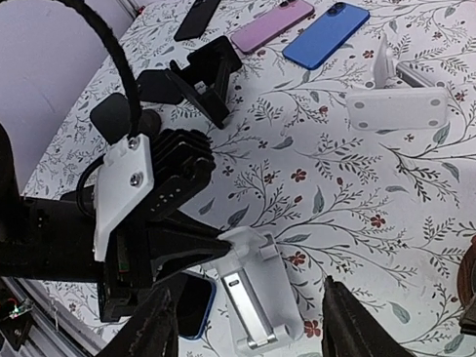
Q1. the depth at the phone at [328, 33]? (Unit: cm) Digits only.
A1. 47.8

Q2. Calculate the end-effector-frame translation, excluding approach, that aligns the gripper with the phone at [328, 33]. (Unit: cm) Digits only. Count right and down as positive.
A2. 12.8, -1.5

